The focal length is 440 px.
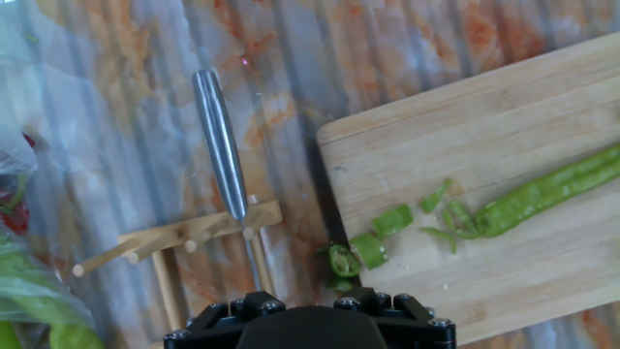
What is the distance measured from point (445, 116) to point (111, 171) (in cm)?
32.6

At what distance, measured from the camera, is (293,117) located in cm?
42.4

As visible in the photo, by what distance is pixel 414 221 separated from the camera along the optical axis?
40.6 cm

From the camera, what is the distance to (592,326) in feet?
1.385

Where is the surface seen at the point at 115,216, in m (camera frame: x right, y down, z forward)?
(-0.198, 0.036, 0.439)

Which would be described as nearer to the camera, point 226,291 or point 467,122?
point 467,122

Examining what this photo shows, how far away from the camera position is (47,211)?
1.451ft

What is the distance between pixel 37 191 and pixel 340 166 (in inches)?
12.05

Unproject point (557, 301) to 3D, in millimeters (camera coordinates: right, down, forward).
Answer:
(226, 112, 408)

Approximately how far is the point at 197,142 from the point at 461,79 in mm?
258

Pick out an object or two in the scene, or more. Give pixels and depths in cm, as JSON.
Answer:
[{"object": "chunks", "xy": [368, 246], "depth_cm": 39.5}, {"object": "chili", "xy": [542, 194], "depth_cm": 37.6}]

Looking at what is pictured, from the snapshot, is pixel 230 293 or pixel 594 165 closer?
pixel 594 165

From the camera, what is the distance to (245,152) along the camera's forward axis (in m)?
0.428

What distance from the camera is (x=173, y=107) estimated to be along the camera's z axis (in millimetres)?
429

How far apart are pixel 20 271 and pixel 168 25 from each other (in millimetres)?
262

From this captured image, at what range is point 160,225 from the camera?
1.433 feet

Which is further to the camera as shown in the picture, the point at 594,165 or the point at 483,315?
the point at 483,315

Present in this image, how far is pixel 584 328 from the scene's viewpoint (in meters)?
0.423
